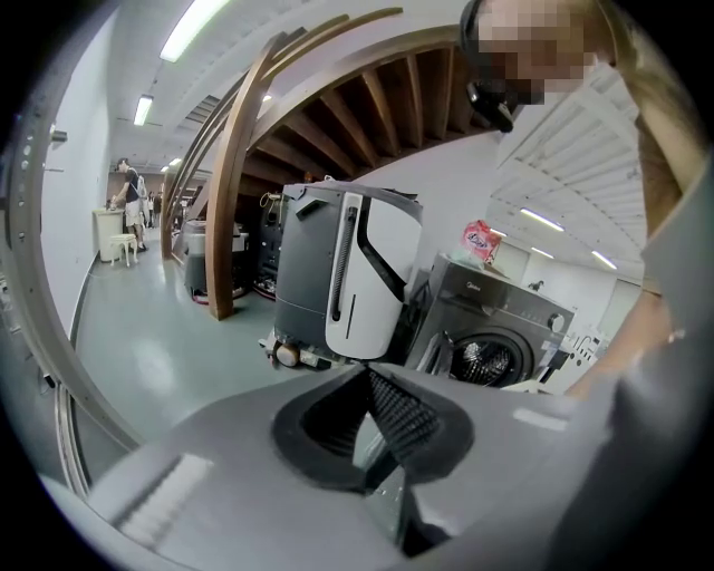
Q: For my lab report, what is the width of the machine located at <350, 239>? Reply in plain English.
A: 62.3 cm wide.
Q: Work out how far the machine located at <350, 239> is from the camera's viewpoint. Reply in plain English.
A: Somewhere near 68.9 cm.
